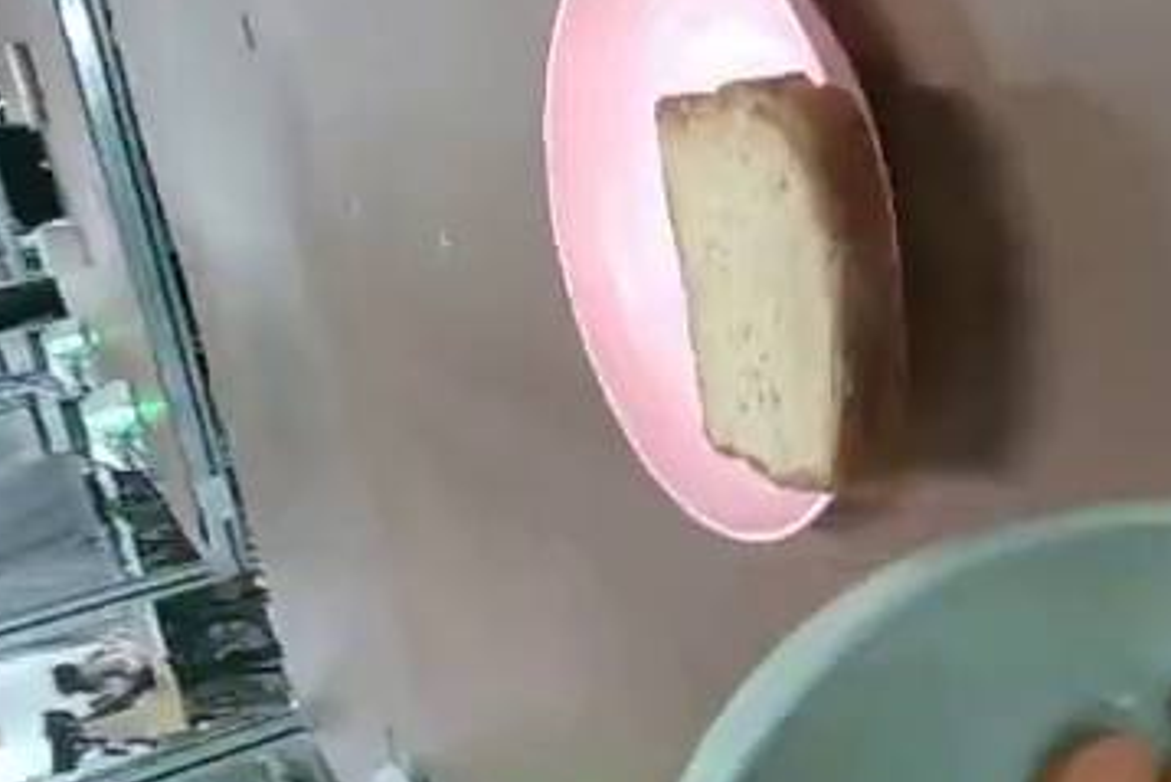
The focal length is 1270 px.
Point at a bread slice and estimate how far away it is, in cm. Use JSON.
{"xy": [773, 171], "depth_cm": 31.0}
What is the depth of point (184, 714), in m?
5.96
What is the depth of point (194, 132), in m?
1.27
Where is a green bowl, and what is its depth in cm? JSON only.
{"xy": [881, 744], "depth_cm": 17.1}
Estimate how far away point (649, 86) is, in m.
0.43
